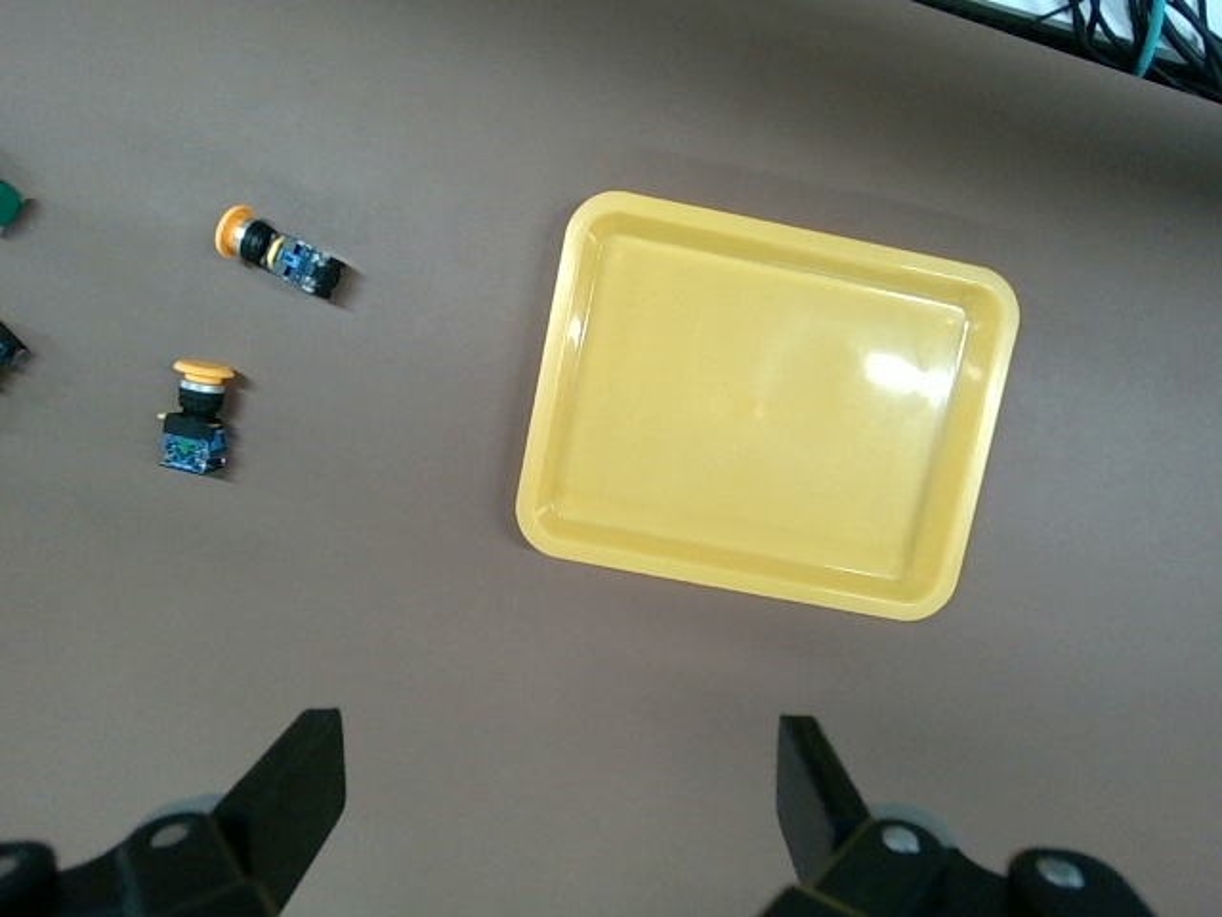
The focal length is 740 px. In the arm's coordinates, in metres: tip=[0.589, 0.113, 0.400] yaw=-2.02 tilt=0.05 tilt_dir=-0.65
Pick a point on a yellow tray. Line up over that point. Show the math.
Yellow tray: pixel (550, 451)
Spot straight below the gripper: (591, 505)
Error right in the picture ≈ -0.028 m
Error up in the picture ≈ 0.043 m
Picture right, in the arm's axes = (cos(yaw), sin(yaw)) = (cos(-2.02), sin(-2.02)) = (-0.434, -0.901)
Picture up, in the arm's axes = (-sin(yaw), cos(yaw)) = (0.901, -0.434)
Move = error right × picture right + error up × picture up = -0.028 × (-0.434, -0.901) + 0.043 × (0.901, -0.434) = (0.051, 0.007) m
Target = tip + move = (0.589, 0.113) + (0.051, 0.007) = (0.640, 0.120) m
Length of the move = √(0.051² + 0.007²) = 0.051 m
Already lined up (within 0.02 m)? 0.051 ≥ 0.02, so no
